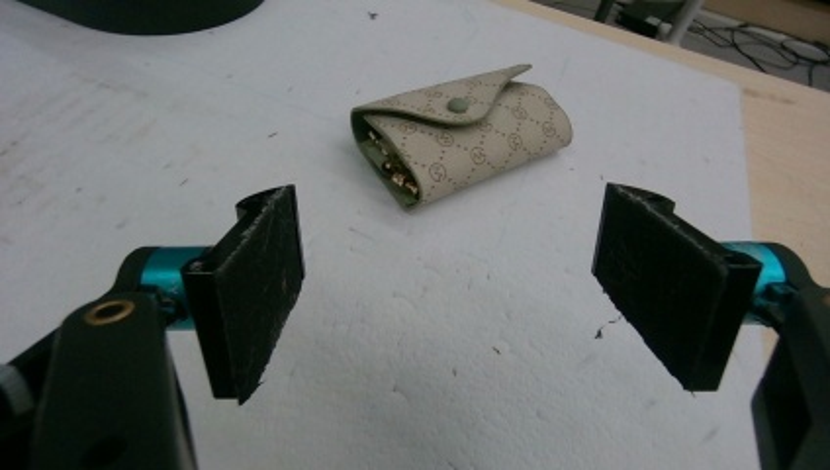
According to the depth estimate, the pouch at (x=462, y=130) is 204 mm from the camera.
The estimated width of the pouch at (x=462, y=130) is 56 mm.
